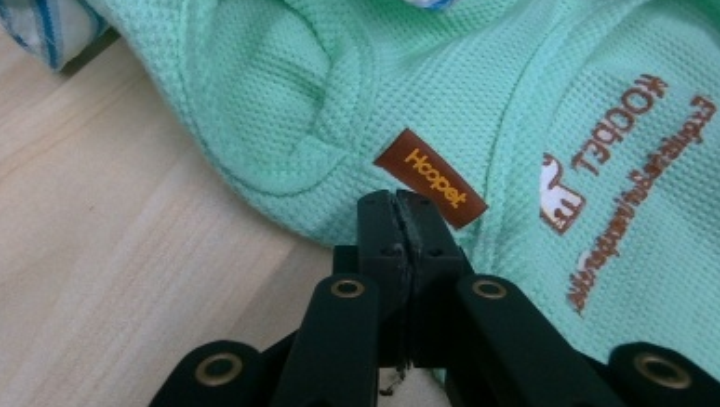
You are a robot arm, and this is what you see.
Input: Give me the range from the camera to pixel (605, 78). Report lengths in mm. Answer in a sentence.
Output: The depth of pixel (605, 78) is 143 millimeters.
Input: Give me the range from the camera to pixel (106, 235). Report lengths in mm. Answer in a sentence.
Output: The depth of pixel (106, 235) is 109 millimeters.
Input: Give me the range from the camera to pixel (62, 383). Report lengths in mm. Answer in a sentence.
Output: The depth of pixel (62, 383) is 97 millimeters.
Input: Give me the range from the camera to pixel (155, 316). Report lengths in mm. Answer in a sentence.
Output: The depth of pixel (155, 316) is 104 millimeters.
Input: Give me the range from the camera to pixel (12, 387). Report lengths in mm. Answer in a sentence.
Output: The depth of pixel (12, 387) is 96 millimeters.
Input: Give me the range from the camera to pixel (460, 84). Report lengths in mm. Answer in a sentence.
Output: The depth of pixel (460, 84) is 130 millimeters.
